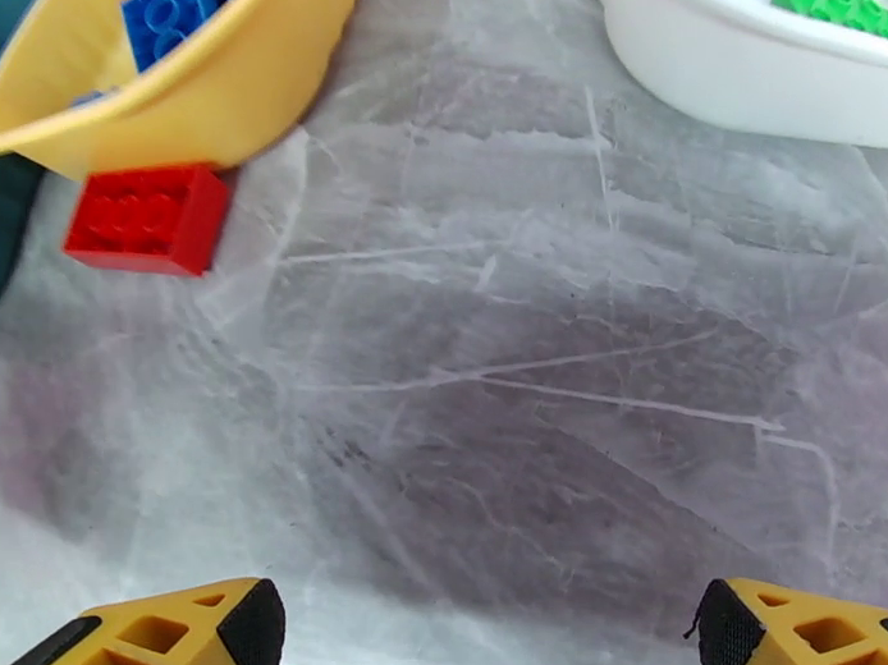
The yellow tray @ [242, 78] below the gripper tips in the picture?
no
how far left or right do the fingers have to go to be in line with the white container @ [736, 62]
right: 2.4 in
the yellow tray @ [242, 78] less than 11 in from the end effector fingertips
yes
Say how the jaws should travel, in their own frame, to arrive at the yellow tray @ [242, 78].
left: 2.6 in / up: 3.7 in / forward: 3.2 in
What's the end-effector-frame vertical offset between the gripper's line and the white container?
up: 3.8 in
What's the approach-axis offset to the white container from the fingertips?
roughly 2.8 in
